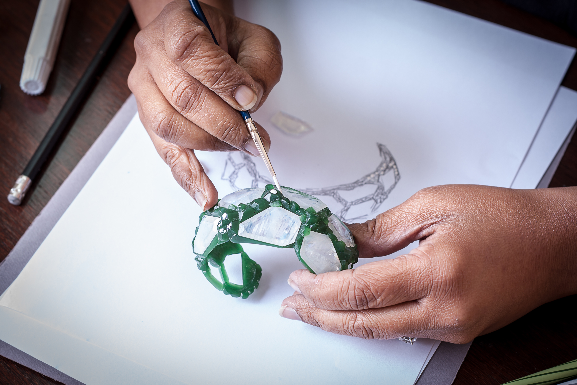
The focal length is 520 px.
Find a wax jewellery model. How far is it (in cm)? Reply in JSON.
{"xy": [273, 231], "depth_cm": 22.6}
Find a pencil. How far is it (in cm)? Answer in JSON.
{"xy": [72, 105], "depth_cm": 30.7}
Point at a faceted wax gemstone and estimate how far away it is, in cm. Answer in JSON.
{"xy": [272, 227], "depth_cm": 22.6}
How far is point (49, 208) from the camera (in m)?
0.28
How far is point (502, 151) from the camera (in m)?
0.31
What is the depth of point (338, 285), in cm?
21.7
